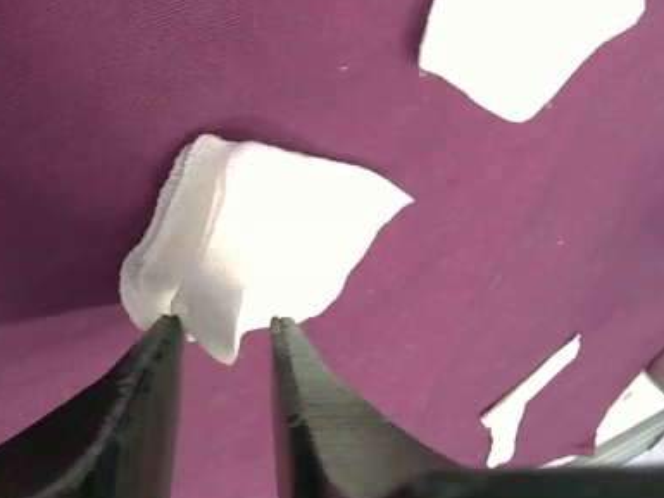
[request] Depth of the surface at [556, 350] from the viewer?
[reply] Somewhere near 15.0 in.
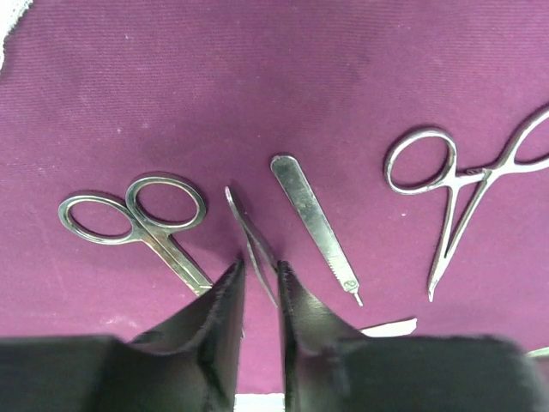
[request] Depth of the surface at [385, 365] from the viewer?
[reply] Somewhere near 1.2 in.
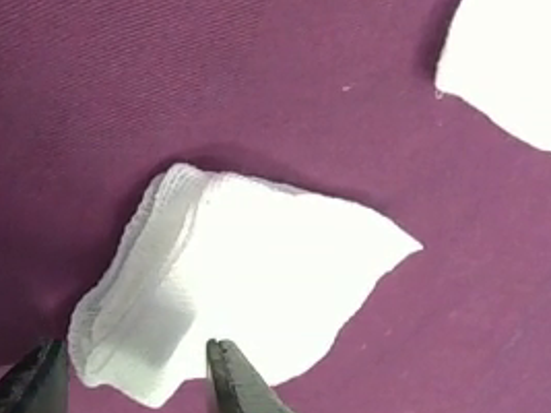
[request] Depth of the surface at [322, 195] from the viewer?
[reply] Somewhere near 6.5 in.
